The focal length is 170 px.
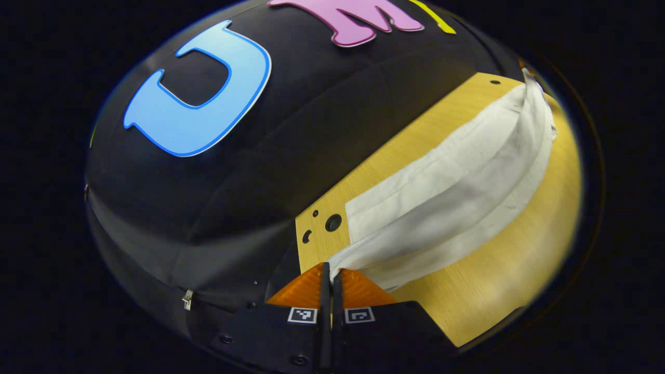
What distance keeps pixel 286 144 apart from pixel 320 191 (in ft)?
0.72

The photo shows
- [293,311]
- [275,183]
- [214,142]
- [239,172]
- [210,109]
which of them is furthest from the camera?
[275,183]

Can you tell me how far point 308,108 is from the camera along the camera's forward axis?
0.947 ft

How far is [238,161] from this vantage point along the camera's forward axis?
1.021 ft

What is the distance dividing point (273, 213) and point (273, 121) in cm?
31.6

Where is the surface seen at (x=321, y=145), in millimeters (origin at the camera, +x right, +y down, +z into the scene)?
(-24, -119, 372)

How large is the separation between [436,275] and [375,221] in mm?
181

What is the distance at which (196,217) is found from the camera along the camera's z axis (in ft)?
1.15

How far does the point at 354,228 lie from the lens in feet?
1.22

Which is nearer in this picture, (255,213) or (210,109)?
(210,109)

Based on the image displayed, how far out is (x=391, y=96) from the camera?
325 mm

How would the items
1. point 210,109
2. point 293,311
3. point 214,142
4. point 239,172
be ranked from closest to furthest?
1. point 293,311
2. point 210,109
3. point 214,142
4. point 239,172

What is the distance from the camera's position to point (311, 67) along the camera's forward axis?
0.22m

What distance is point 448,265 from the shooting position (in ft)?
0.65

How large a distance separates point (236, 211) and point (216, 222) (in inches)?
3.30

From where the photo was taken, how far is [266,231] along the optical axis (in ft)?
1.66

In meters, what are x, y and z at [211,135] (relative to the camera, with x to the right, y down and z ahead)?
(-0.223, -0.118, 0.234)

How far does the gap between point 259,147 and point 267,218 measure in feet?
0.89

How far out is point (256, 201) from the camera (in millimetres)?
417

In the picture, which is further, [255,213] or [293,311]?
[255,213]

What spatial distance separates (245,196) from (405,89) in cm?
51.6

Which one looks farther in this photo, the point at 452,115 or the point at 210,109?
the point at 452,115

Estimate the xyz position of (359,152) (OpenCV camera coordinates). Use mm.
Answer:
(76, -119, 442)
